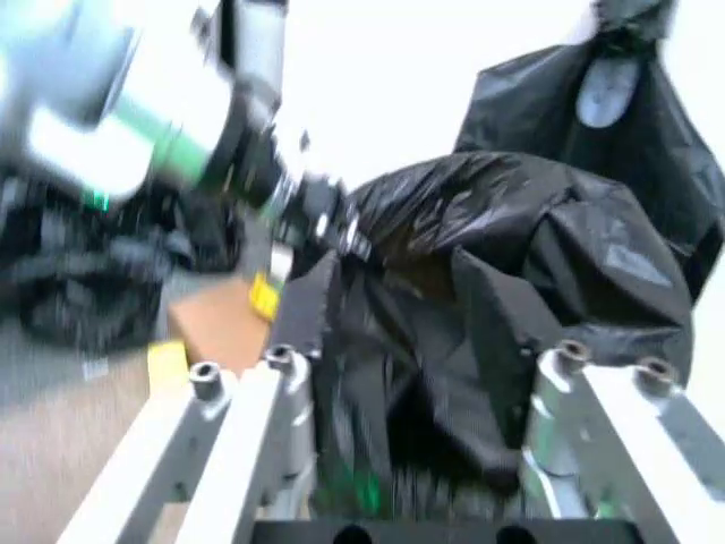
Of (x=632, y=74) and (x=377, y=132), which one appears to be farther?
(x=377, y=132)

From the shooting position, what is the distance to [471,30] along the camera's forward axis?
52.9 cm

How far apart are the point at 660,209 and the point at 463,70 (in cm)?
29.1

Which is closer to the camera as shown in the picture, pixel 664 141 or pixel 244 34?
pixel 664 141

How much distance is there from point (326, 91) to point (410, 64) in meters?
0.199

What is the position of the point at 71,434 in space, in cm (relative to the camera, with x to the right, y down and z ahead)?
(-45.6, 19.3, 58.0)

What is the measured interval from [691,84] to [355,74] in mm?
482

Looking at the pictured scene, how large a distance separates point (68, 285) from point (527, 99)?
0.881 metres

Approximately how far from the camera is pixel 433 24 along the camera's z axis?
1.857ft

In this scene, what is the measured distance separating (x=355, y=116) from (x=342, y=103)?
0.123 ft

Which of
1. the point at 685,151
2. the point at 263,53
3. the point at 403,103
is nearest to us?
the point at 685,151

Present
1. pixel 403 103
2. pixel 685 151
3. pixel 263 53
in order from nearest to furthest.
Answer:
pixel 685 151
pixel 403 103
pixel 263 53

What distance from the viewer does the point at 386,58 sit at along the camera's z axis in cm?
63.0

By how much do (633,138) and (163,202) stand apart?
0.994 metres

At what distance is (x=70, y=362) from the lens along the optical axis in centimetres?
67.6

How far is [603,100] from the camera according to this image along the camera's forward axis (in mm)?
411

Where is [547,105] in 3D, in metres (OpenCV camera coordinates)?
(0.226, -0.149, 0.432)

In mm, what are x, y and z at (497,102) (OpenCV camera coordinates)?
(168, -154, 438)

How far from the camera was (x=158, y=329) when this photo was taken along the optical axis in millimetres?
780

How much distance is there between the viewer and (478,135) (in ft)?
1.477

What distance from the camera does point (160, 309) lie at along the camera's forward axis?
827mm

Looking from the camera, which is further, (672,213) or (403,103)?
(403,103)

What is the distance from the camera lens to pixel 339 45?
69.5 cm
